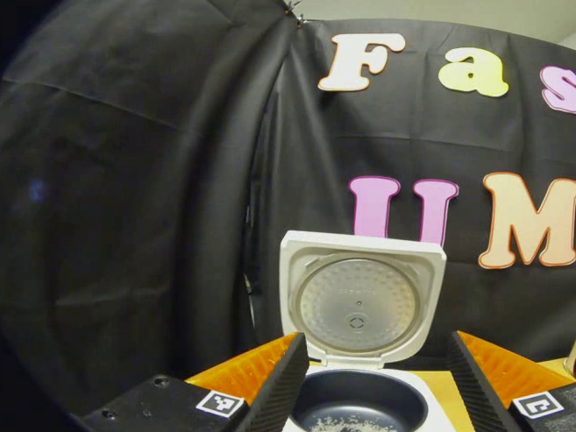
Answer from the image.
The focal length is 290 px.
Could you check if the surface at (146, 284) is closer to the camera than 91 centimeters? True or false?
true
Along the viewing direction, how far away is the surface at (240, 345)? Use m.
0.789 meters
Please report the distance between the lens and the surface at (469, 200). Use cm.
64.6 centimeters
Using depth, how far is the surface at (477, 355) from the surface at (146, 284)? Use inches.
23.4 inches
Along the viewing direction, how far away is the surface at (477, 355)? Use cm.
9.5 centimeters
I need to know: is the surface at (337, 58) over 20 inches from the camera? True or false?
true
